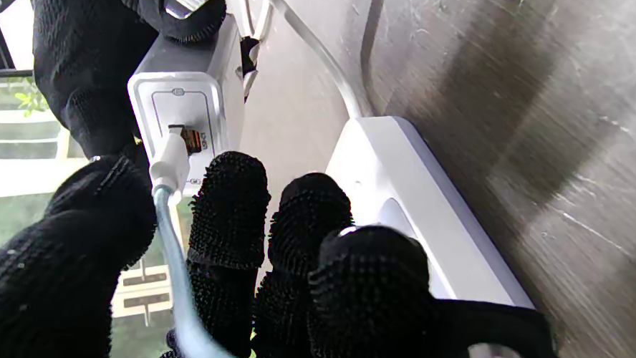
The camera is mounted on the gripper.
closer to camera: the surface at (535, 72) or the surface at (97, 197)?
the surface at (97, 197)
I'd like the distance from the camera to the surface at (514, 30).
approx. 4.9 inches
Checking: how far is the white power strip at pixel (412, 203) from my camera right now?
approx. 5.4 inches
Measure how far the white power strip at pixel (412, 203) and the surface at (535, 72) are from each other.
approx. 2.0 inches
